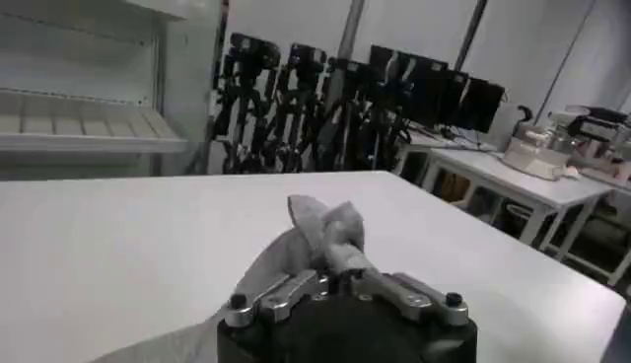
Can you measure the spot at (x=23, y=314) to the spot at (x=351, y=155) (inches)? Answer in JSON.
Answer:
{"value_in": 53.6}
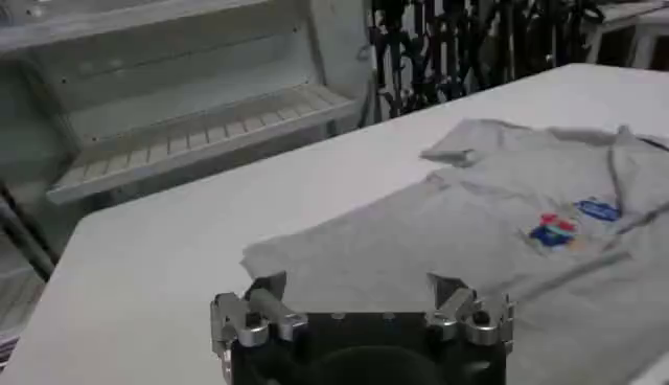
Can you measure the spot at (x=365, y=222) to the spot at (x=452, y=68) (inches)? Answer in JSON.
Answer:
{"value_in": 44.8}
